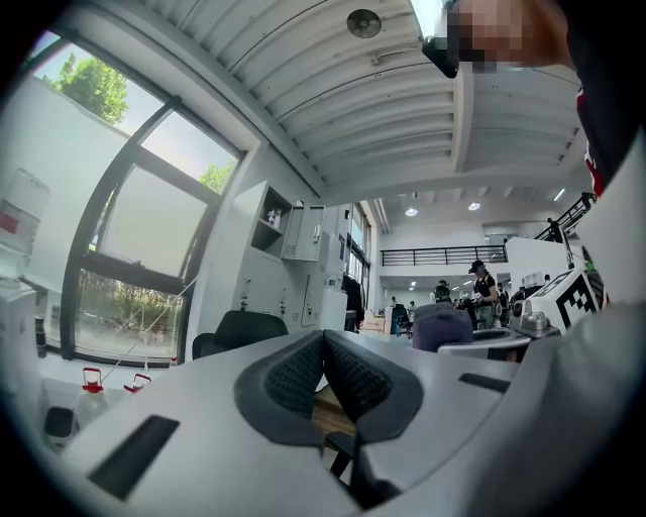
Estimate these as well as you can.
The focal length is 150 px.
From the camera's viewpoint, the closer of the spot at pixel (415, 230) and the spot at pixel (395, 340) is the spot at pixel (395, 340).
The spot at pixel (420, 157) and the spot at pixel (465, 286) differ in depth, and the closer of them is the spot at pixel (420, 157).
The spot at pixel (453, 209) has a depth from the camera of seventeen feet.
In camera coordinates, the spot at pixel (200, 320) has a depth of three feet.
